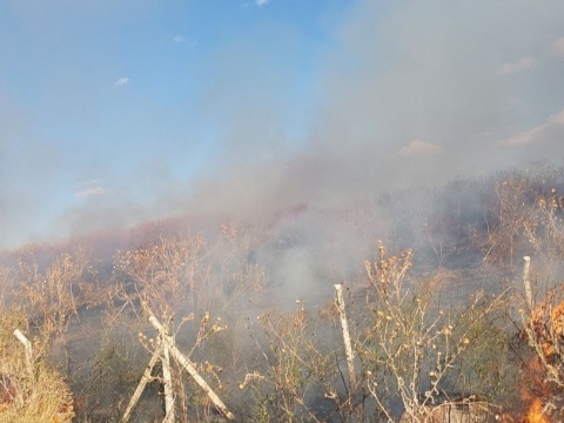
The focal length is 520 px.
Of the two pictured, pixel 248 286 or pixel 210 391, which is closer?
pixel 210 391

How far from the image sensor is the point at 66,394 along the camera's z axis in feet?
23.2

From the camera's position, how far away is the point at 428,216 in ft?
59.8

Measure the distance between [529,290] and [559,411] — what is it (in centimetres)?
281

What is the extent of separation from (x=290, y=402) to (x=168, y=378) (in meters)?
1.61

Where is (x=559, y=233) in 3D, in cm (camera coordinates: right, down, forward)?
(626, 50, 1265)

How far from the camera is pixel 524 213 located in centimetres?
1531

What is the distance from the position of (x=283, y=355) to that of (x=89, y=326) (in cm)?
725

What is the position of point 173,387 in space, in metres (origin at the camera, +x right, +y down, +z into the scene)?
(-1.40, 2.25, 6.57)

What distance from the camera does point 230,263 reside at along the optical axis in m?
16.5

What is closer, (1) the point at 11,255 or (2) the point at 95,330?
(2) the point at 95,330

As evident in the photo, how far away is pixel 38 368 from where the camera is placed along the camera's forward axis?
7611mm

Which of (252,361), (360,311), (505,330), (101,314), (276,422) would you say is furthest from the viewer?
(101,314)

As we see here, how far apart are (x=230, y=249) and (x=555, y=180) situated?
10715 millimetres

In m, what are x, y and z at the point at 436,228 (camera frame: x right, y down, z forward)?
(4.93, 0.55, 17.52)

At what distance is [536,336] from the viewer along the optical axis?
4.66 meters

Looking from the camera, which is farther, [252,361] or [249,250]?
[249,250]

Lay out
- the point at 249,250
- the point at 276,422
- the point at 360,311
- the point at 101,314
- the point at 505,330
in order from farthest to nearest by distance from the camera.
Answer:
the point at 249,250 → the point at 101,314 → the point at 360,311 → the point at 505,330 → the point at 276,422

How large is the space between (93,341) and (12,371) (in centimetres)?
469

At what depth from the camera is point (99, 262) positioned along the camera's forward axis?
1973 centimetres

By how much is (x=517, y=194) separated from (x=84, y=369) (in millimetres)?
12642

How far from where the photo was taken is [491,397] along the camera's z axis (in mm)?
5522

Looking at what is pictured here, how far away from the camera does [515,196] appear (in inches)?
606
